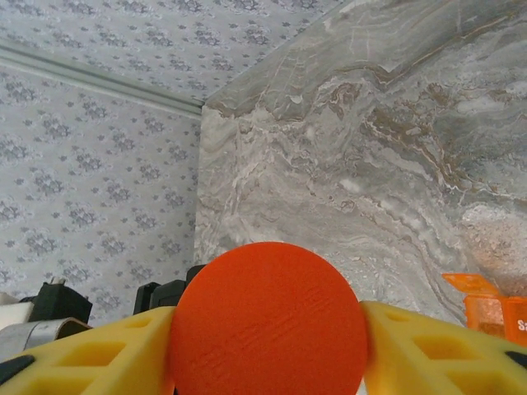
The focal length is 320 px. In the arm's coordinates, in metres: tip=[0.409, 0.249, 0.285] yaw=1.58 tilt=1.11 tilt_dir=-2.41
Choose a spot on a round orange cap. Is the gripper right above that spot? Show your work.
Round orange cap: pixel (268, 321)
Going straight down, the gripper lands at: (268, 319)
Gap right in the picture ≈ 0.013 m
Gap up in the picture ≈ 0.001 m
Picture right, in the arm's axes = (cos(yaw), sin(yaw)) = (cos(1.58), sin(1.58)) = (-0.009, 1.000)
Picture up, in the arm's axes = (-sin(yaw), cos(yaw)) = (-1.000, -0.009)
Move = gap right × picture right + gap up × picture up = 0.013 × (-0.009, 1.000) + 0.001 × (-1.000, -0.009) = (-0.001, 0.013) m
Target = tip + move = (0.409, 0.249) + (-0.001, 0.013) = (0.408, 0.262) m
Distance to move = √((-0.001)² + 0.013²) = 0.013 m
Lined up (within 0.02 m)? 0.013 < 0.02, so yes
